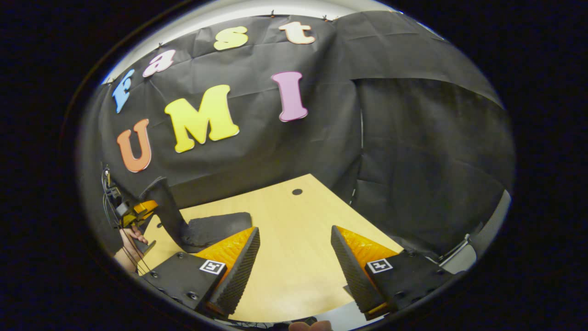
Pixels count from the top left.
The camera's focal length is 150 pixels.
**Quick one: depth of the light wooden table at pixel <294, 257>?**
36.3 cm or so.

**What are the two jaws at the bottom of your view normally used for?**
They close together to grasp and hold objects.

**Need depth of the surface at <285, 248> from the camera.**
39.8 cm from the camera.

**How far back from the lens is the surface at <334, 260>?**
Around 33.0 cm.

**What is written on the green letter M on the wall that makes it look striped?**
The letter M is plain yellow, not green, and it has no stripes.

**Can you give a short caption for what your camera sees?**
Gripper over a desk before a lettered black backdrop

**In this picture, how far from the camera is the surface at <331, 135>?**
That's 79.4 cm.

